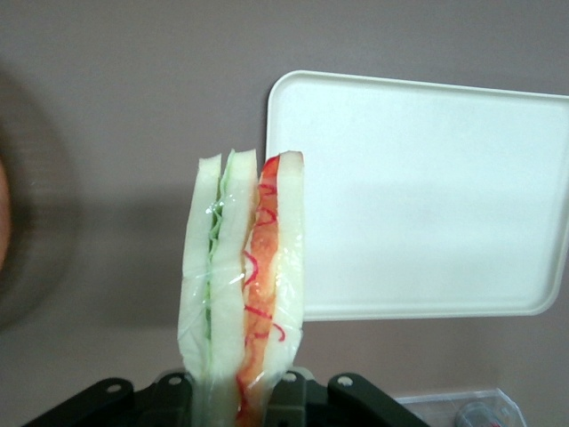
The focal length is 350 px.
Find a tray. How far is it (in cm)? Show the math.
Position in the image: (428, 197)
Opposite edges: (417, 82), (417, 318)
Span in the image = 318 − 82 = 236 px
True span ≈ 27.3 cm
Distance from the camera = focal length × true span / span in the image = 350 × 27.3 / 236 = 40.5 cm
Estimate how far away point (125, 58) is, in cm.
32.7
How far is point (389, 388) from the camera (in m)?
0.429
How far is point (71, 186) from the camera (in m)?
0.337
